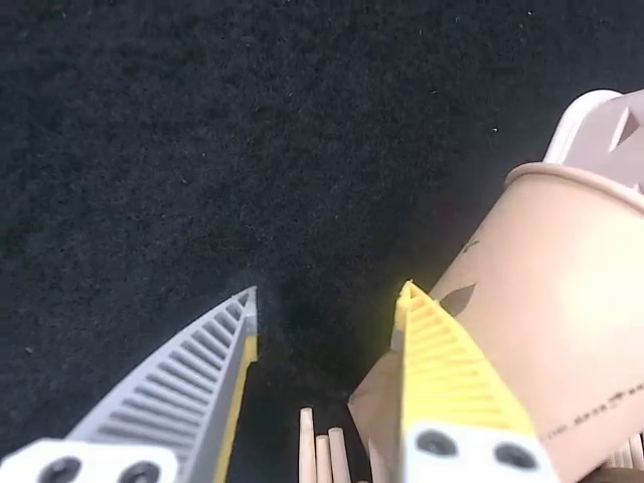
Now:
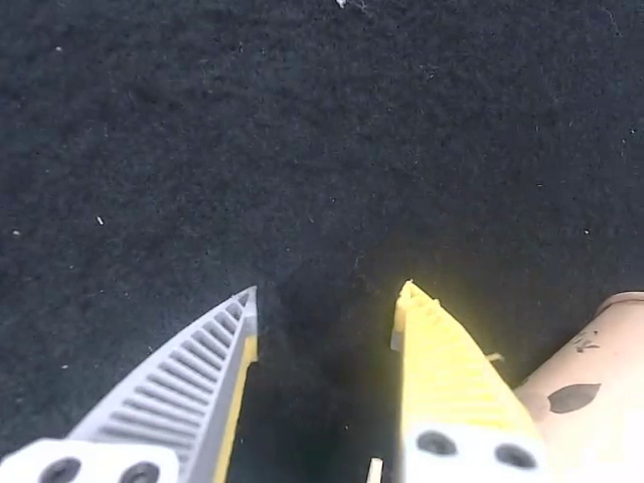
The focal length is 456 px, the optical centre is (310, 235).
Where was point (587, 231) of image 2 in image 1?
[492, 130]
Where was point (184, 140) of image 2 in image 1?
[22, 124]
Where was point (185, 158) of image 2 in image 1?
[27, 143]
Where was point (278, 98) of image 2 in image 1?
[118, 58]
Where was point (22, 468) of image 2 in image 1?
on the gripper
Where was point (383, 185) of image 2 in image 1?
[258, 127]
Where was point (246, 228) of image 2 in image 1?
[112, 204]
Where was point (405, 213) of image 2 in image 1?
[287, 152]
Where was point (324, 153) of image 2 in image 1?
[184, 106]
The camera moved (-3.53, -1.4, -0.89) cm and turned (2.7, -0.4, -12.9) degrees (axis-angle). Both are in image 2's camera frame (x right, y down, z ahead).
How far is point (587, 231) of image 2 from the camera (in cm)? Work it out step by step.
Match in image 1: (492, 130)
Lens distortion: small
With the camera's turn undone = (492, 130) rotated by (-2.7, 0.4, 12.9) degrees = (511, 195)
Parallax in x = 511 - 587 = -76 px
Pixels from centre = 511 - 310 = 201 px
Depth = (focal length * move right - pixels from centre * move ahead) / parallax = (456 * (-3.53) - 201 * (-0.89)) / (-76) = (-1609.68 - (-178.89)) / (-76) = -1430.79 / (-76) = 18.8 cm
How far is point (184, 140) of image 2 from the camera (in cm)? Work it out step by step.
Match in image 1: (22, 124)
Lens distortion: small
With the camera's turn undone = (22, 124) rotated by (-2.7, 0.4, 12.9) degrees = (59, 87)
Parallax in x = 59 - 184 = -125 px
Pixels from centre = 59 - 310 = -251 px
Depth = (focal length * move right - pixels from centre * move ahead) / parallax = (456 * (-3.53) - (-251) * (-0.89)) / (-125) = (-1609.68 - 223.39) / (-125) = -1833.07 / (-125) = 14.7 cm
